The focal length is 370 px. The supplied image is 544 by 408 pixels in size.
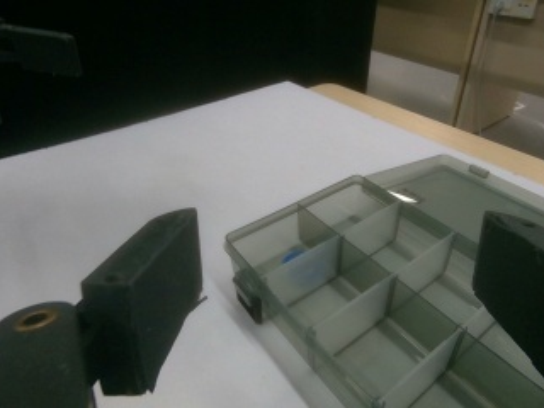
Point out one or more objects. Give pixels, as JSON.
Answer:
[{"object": "ring", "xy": [293, 254]}, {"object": "box", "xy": [369, 281]}]

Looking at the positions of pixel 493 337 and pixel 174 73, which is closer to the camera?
pixel 493 337

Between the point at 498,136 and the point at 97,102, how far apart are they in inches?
69.17

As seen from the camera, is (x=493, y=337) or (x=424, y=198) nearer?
(x=493, y=337)

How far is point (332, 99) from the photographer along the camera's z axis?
564 mm

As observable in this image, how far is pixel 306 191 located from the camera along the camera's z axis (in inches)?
14.62

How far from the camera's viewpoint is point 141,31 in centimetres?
67.7

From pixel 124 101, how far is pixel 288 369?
629 millimetres

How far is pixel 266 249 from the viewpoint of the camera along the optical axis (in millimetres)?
288

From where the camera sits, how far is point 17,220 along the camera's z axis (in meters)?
0.37

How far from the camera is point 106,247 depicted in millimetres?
325

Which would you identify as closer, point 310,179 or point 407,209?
point 407,209

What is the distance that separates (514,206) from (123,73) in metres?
0.65

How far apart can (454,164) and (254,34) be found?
64.4 cm

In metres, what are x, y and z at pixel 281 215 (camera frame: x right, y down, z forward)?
(0.008, 0.008, 0.278)

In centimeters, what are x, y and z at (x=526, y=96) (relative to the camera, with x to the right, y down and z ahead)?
(145.5, -61.9, 198.5)

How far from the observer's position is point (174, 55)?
73.9 cm

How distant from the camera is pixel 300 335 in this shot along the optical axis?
0.653 feet
